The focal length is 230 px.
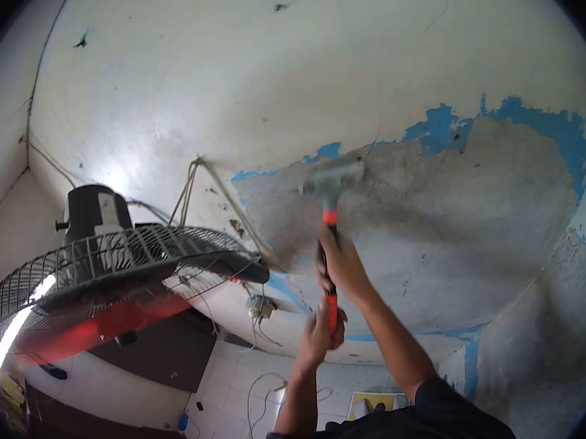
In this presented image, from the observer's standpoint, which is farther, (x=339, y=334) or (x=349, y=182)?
(x=339, y=334)

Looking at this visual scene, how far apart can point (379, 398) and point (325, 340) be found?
1345mm

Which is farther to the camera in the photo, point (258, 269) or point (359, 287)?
point (258, 269)

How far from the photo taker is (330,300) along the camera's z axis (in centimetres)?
34.8

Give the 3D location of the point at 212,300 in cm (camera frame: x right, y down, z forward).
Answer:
(-43.1, 42.6, 109.0)

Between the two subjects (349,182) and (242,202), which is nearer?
(349,182)

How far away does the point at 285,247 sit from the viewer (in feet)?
1.690

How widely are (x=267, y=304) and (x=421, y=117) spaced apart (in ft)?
2.406

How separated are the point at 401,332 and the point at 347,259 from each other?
0.520 feet

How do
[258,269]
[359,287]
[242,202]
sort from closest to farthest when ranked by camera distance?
[359,287] < [242,202] < [258,269]

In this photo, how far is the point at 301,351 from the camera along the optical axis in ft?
1.111

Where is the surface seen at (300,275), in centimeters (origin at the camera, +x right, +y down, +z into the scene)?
(2.0, 14.9, 59.4)

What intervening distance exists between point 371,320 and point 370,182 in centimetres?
21.8

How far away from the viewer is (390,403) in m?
0.994

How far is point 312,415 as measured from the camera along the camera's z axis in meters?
0.335

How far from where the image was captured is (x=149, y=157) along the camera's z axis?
1.309ft

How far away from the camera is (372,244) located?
44.3 cm

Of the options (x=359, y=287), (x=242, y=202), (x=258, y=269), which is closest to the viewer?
(x=359, y=287)

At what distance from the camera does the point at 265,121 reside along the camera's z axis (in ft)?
0.984

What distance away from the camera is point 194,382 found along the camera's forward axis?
6.105ft

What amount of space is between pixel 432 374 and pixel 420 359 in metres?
0.050

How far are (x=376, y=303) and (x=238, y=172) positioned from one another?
1.037ft

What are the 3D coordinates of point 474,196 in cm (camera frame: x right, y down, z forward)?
(31.0, -4.2, 29.2)
